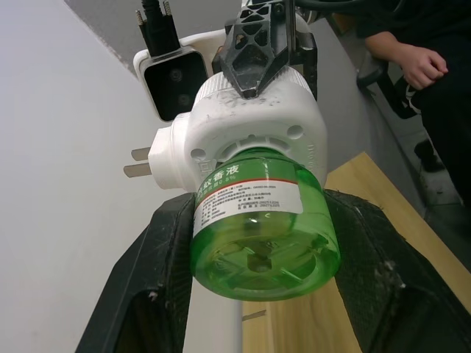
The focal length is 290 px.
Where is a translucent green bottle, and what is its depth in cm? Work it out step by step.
Pixel: (263, 245)
Edge pixels: (194, 224), (332, 224)
Size in pixels = 332 - 194 = 138 px
Physical size ≈ 3.6 cm
Distance = focal length * physical size / size in pixels = 290 * 3.6 / 138 = 7.6 cm
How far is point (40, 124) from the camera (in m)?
0.398
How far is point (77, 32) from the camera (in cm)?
64.2
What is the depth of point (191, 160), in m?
0.102
